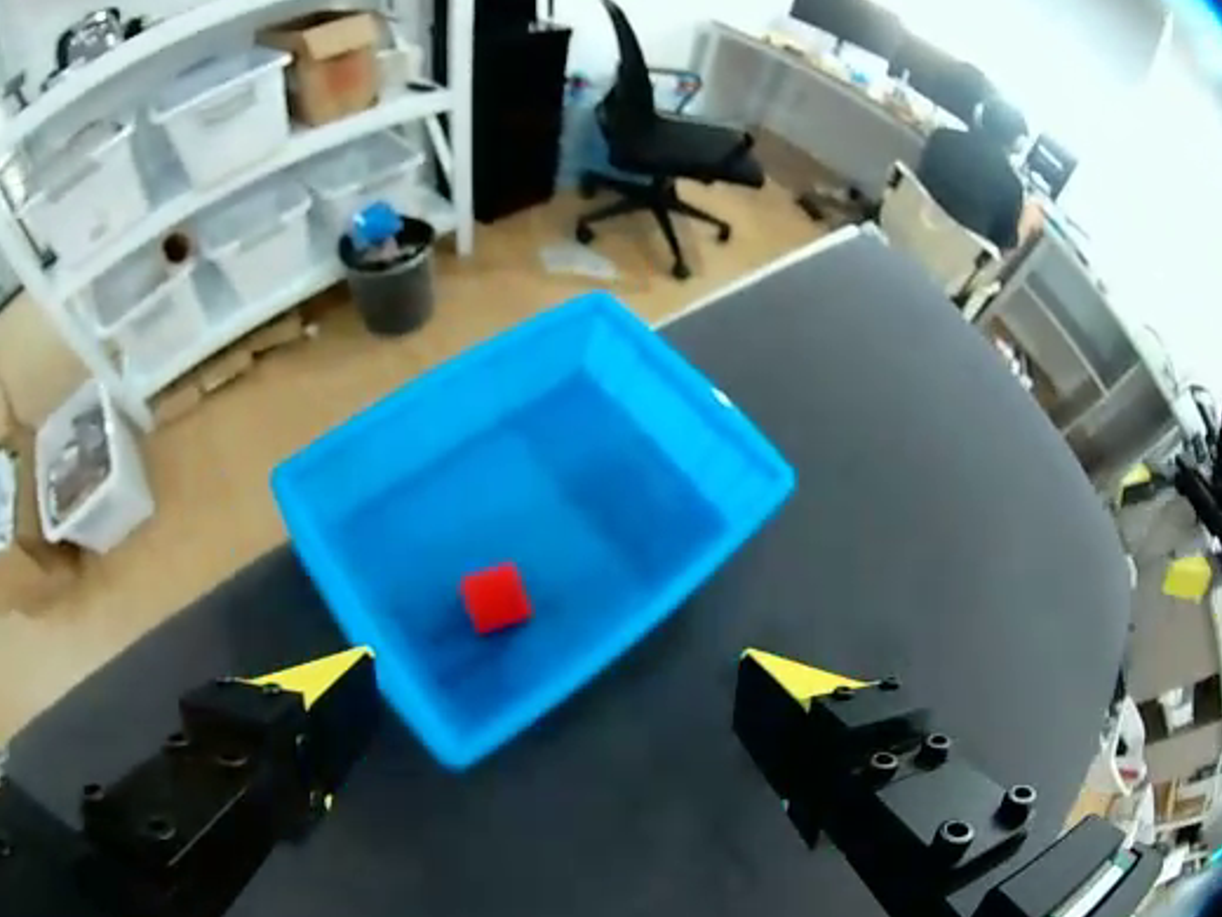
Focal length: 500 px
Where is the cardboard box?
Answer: The cardboard box is on the white shelving unit, next to a clear plastic bin.
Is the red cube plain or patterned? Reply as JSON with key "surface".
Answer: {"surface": "plain"}
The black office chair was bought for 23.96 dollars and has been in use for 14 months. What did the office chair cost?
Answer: The office chair cost 23.96 dollars.
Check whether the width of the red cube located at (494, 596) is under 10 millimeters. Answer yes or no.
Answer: No
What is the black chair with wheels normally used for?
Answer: It is normally used for sitting at a desk.
